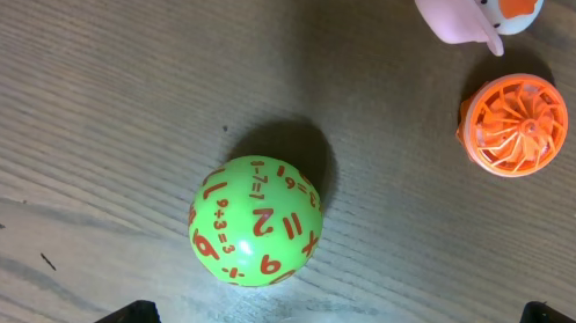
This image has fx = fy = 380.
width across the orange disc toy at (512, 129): 52 millimetres
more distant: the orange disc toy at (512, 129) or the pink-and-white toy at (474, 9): the orange disc toy
